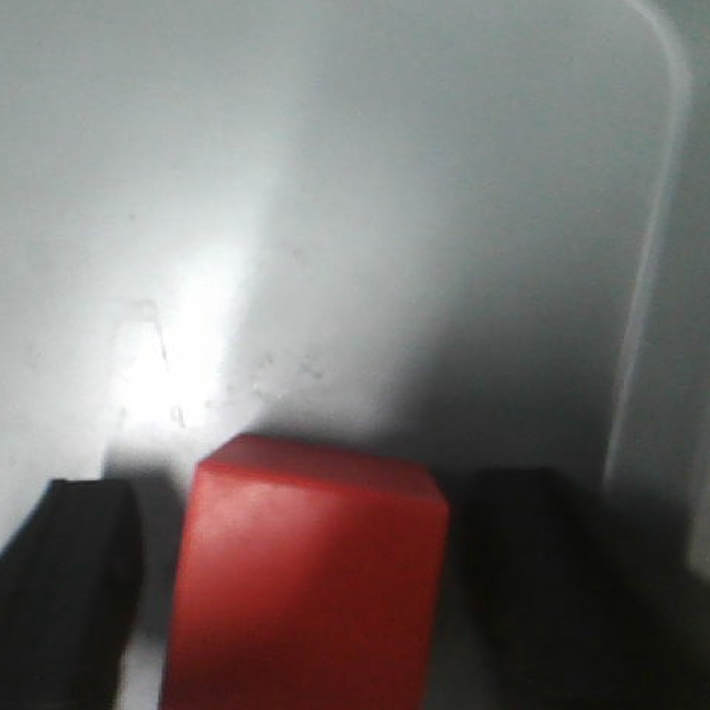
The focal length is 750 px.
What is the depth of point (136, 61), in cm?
15.3
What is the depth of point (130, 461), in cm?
15.1
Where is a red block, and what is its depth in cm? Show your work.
Location: (308, 570)
Endpoints: (178, 568), (434, 605)
Apparent size = √((434 − 178)² + (605 − 568)²) = 259 px
Physical size ≈ 3.4 cm
Distance = focal length × physical size ÷ apparent size = 750 × 3.4 ÷ 259 = 9.8 cm
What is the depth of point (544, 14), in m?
0.147
